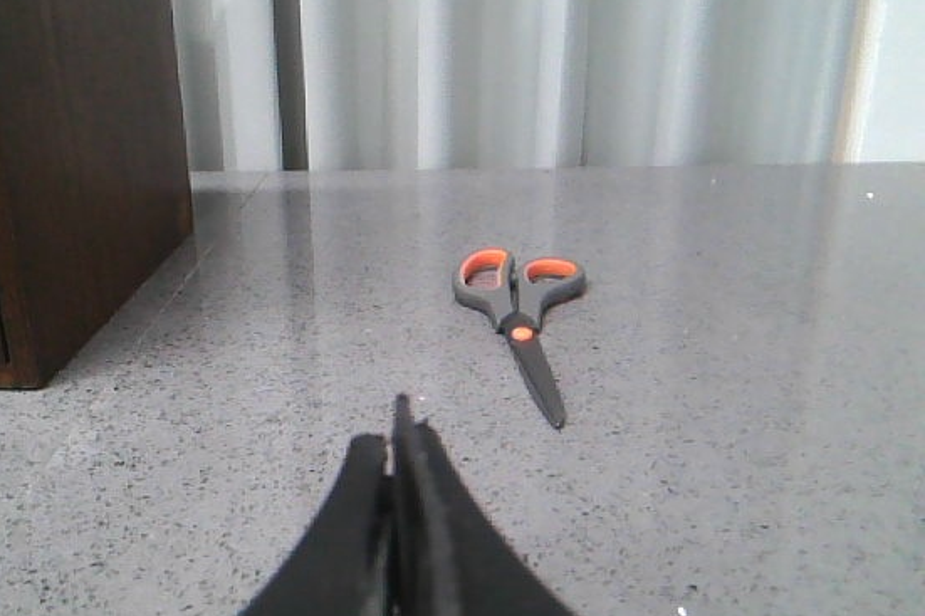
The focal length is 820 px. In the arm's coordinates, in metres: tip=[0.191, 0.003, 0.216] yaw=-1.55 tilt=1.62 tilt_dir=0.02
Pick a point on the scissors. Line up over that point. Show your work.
Scissors: pixel (512, 296)
Going straight down, the gripper lands: below the image
Error right in the image ~ 0.061 m
Error up in the image ~ 0.341 m
Image right, in the arm's axes = (cos(yaw), sin(yaw)) = (cos(-1.55), sin(-1.55)) = (0.021, -1.000)
Image up, in the arm's axes = (-sin(yaw), cos(yaw)) = (1.000, 0.021)
Move = error right * image right + error up * image up = 0.061 * (0.021, -1.000) + 0.341 * (1.000, 0.021) = (0.342, -0.054) m
New position = tip + move = (0.191, 0.003) + (0.342, -0.054) = (0.533, -0.051) m
Length of the move = sqrt(0.342**2 + (-0.054)**2) = 0.346 m
Already lined up (within 0.02 m)? 0.346 >= 0.02, so no
